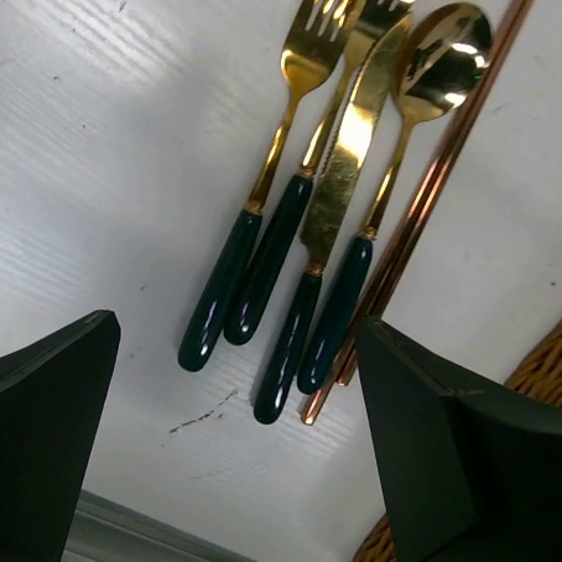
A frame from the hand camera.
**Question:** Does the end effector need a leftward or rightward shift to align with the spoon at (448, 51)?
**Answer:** right

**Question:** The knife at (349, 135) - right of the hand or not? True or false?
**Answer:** true

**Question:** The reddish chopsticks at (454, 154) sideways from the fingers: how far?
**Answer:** 96 millimeters to the right

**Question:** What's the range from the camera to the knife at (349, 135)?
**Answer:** 208 millimeters

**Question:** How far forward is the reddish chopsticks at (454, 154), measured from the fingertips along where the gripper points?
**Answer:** 96 millimeters

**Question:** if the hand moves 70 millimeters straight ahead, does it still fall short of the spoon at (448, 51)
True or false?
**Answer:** true

